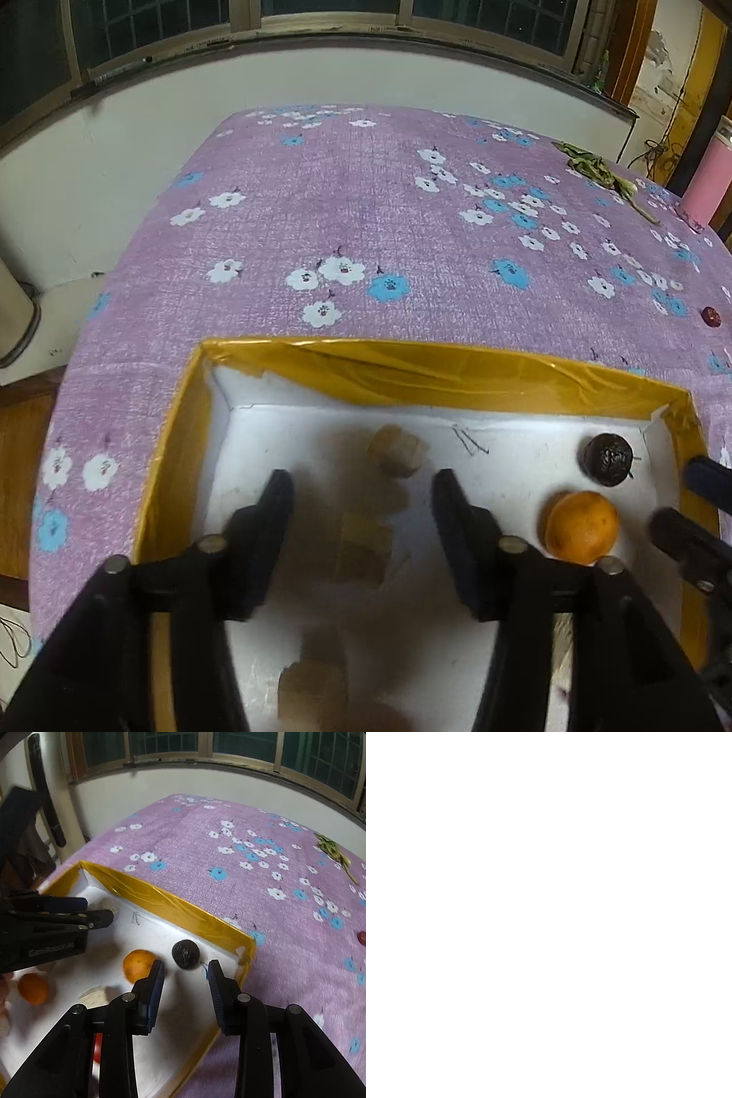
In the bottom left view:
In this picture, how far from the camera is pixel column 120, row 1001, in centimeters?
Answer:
approximately 7.3cm
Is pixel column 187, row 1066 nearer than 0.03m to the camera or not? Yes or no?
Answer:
no
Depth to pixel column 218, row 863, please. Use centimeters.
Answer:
approximately 23.6cm
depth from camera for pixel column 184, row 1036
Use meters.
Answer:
approximately 0.111m
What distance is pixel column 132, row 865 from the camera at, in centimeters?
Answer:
approximately 23.6cm
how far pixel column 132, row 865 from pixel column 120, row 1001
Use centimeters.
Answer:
approximately 20.3cm
